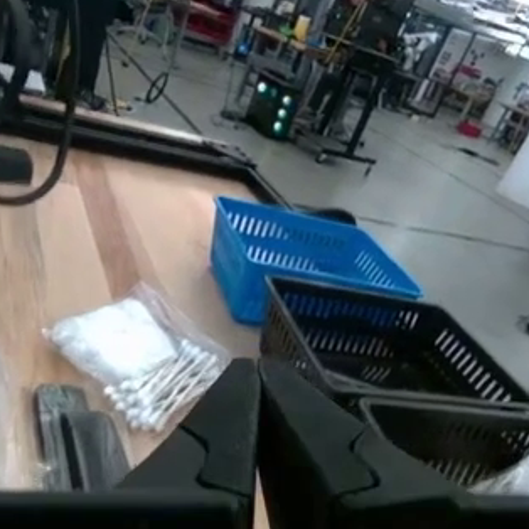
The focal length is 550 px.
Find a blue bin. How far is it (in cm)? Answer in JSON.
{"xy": [273, 241], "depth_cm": 48.5}
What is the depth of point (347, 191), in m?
4.096
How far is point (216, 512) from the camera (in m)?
0.035
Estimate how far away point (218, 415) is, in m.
0.078
